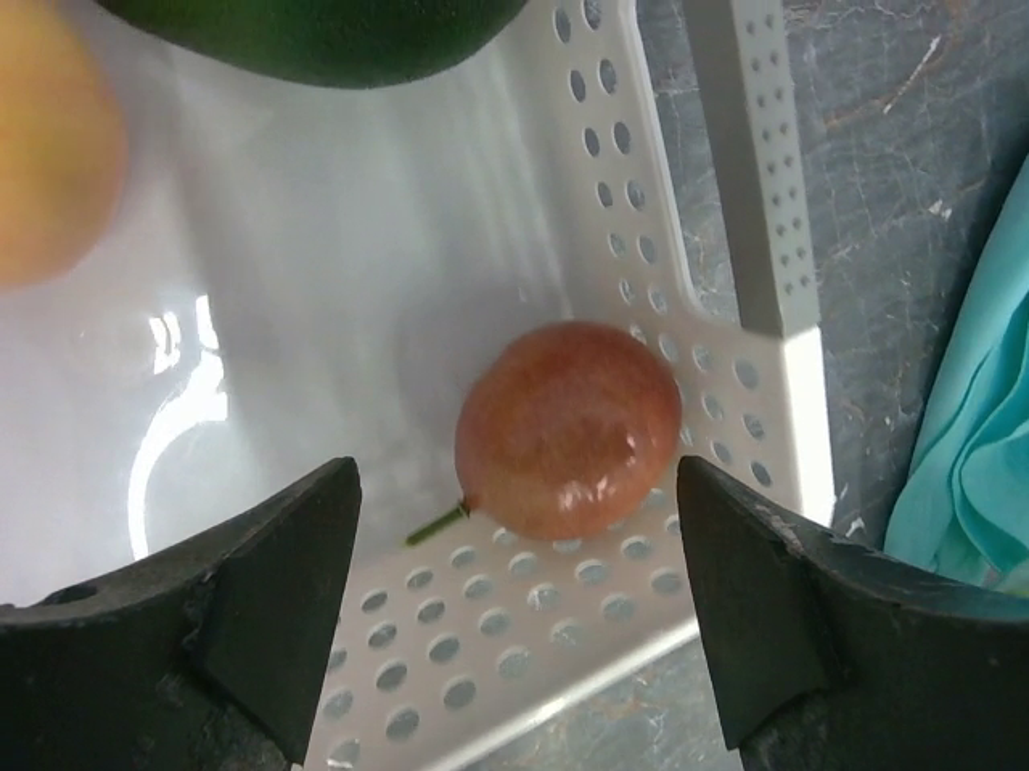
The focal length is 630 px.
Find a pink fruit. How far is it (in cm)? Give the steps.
Position in the image: (566, 432)
Edge pixels: (509, 528), (627, 333)
Size in the image = √((627 − 509)² + (528 − 333)²) = 228 px
Physical size ≈ 6.2 cm
Depth = focal length × physical size ÷ size in the image = 630 × 6.2 ÷ 228 = 17.1 cm
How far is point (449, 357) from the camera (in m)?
0.195
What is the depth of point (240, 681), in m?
0.085
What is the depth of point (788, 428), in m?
0.145
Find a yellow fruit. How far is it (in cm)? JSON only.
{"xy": [49, 145], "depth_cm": 10.5}
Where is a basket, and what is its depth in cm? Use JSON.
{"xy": [322, 289], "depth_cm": 17.7}
